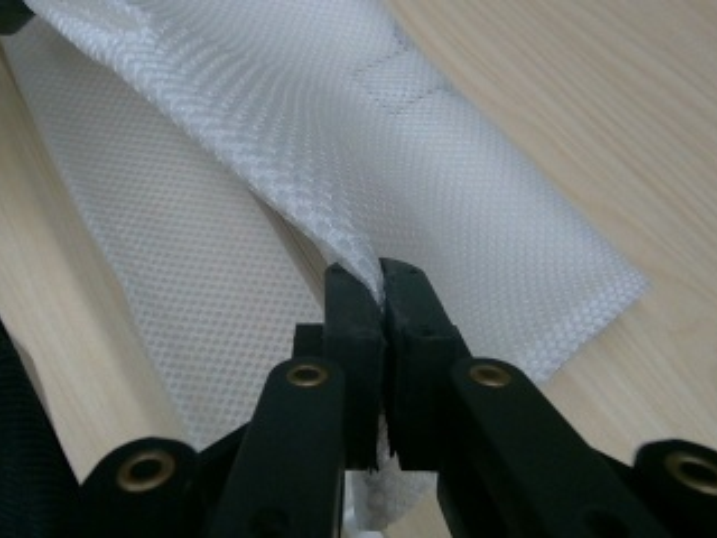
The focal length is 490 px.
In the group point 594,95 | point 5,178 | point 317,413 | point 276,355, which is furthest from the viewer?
point 594,95

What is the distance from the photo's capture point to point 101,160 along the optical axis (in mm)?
225

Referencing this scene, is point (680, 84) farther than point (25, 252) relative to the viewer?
Yes

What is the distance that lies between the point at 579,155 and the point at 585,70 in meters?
0.06

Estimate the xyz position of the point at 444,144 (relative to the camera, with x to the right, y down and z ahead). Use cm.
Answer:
(4.3, -6.2, 24.6)

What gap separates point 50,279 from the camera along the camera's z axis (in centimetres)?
20.6

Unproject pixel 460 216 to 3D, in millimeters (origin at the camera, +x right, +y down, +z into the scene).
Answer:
(47, -25, 231)

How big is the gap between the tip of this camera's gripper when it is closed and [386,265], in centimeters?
1.0

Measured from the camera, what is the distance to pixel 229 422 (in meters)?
0.19

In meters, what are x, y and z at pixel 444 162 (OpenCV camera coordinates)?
(0.042, -0.052, 0.243)

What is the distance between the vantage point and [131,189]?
221 mm

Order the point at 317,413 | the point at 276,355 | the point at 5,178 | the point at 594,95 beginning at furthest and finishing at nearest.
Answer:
the point at 594,95, the point at 5,178, the point at 276,355, the point at 317,413

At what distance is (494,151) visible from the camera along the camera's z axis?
0.815 ft

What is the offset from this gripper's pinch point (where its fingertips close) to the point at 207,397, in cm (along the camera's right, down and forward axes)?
(-6.2, 4.5, 7.7)

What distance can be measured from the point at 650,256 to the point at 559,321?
6.7 centimetres

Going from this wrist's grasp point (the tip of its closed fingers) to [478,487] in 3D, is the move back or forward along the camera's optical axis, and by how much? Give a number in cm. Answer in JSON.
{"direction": "back", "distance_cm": 4.9}

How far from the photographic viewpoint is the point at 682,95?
282mm

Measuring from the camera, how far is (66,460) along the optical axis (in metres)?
0.18

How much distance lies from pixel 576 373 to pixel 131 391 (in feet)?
0.62

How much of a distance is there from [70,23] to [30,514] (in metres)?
0.17

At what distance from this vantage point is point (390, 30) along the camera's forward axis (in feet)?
0.88

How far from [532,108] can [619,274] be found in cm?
10.0

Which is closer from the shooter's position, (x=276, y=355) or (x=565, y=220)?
(x=276, y=355)

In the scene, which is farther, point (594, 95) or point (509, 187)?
point (594, 95)

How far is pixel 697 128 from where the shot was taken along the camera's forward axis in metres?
0.27

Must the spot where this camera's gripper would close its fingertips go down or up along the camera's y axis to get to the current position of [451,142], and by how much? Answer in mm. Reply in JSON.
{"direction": "up", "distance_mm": 70}

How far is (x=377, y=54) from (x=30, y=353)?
0.22 meters
